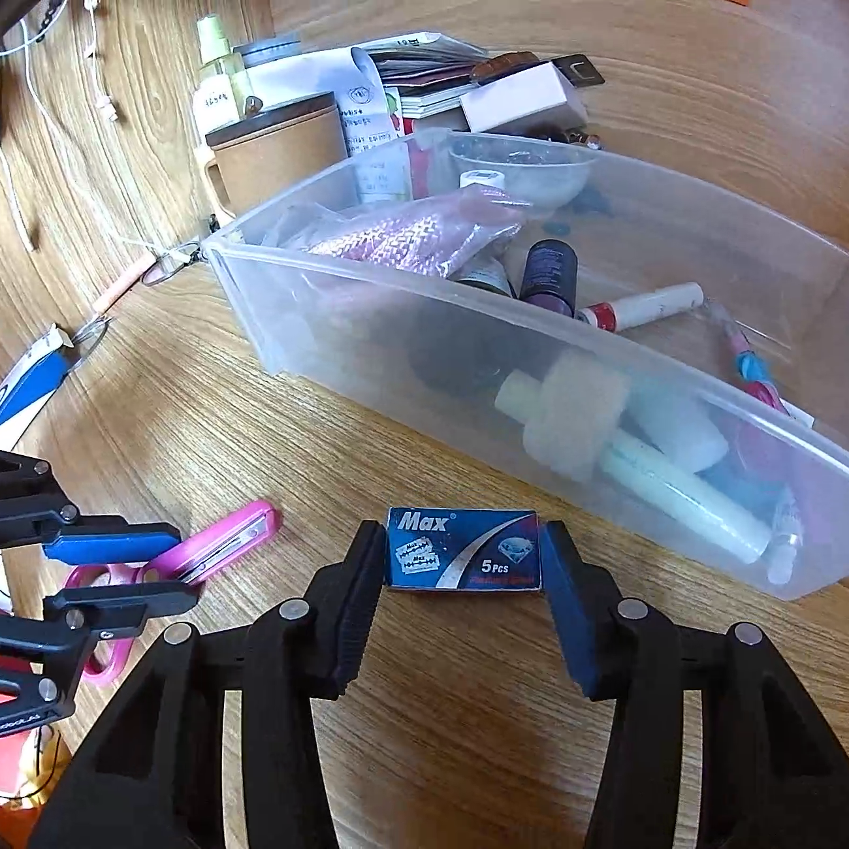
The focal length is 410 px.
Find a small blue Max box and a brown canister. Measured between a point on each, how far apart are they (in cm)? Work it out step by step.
Small blue Max box: at (439, 549), depth ≈ 11.9 cm
Brown canister: at (283, 145), depth ≈ 17.4 cm
Gap in the image plane ≈ 22.4 cm
Depth gap = 17.4 - 11.9 = 5.5 cm
Straight-line distance = √(gap in the image plane² + depth gap²) = √(22.4² + 5.5²) = 23.1 cm
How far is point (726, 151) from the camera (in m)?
0.19
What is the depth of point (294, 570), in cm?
12.7
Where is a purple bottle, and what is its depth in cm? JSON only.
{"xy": [548, 281], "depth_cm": 16.2}
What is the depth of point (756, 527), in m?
0.09
